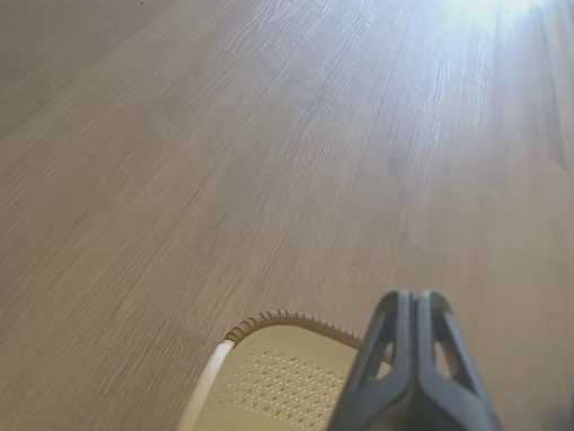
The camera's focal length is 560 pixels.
nearer the camera? the surface at (33, 403) or the surface at (408, 87)
Answer in JSON. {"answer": "surface at (33, 403)"}
Depth estimate for the surface at (372, 16), please. [inches] Answer in JSON. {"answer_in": 49.5}
Say the depth of the surface at (571, 211). [inches] Answer in JSON. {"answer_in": 45.9}
I'm trying to tell which is farther from the camera, the surface at (425, 108) or the surface at (495, 32). Answer in JSON. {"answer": "surface at (495, 32)"}
What's the camera's distance to the surface at (502, 121)? [inches] Answer in JSON. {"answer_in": 49.6}
What is the direct line distance between the surface at (571, 211) and the surface at (408, 87)? [inches] Answer in JSON. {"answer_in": 18.4}
